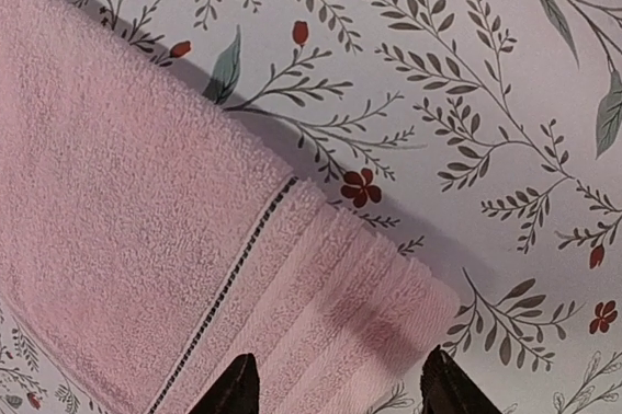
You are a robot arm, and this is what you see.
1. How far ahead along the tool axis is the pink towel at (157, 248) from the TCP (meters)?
0.054 m
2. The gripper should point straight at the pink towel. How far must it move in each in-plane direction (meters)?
0.075 m to the left; 0.001 m up
